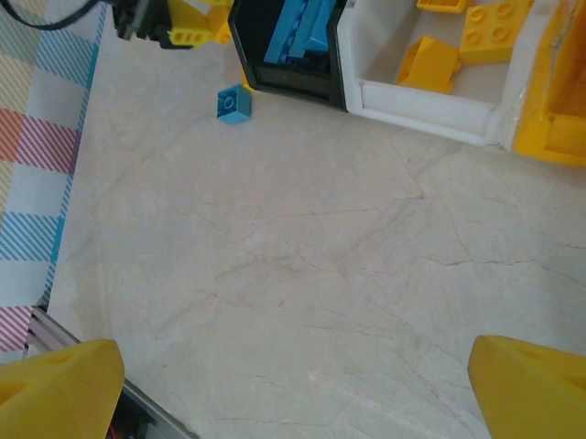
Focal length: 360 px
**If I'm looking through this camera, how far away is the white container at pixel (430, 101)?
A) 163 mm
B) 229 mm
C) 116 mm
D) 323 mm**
B) 229 mm

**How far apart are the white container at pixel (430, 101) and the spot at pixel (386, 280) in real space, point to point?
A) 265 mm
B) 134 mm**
B) 134 mm

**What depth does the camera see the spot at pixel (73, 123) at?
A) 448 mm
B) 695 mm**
B) 695 mm

